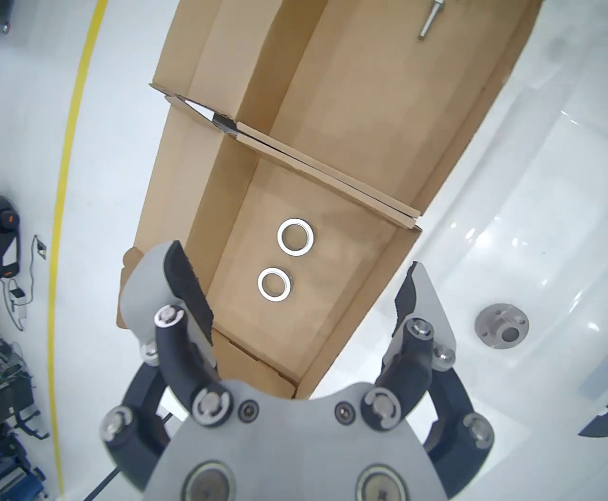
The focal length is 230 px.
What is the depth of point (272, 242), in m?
0.321
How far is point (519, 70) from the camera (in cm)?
20.6
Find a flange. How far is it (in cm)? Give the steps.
Location: (501, 327)
Edge pixels: (484, 309), (519, 343)
Size in pixels = √((519 - 484)² + (343 - 309)²) = 49 px
Real size ≈ 5.1 cm
Distance = focal length × real size / size in pixels = 230 × 5.1 / 49 = 23.9 cm
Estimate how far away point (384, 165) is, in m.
0.264
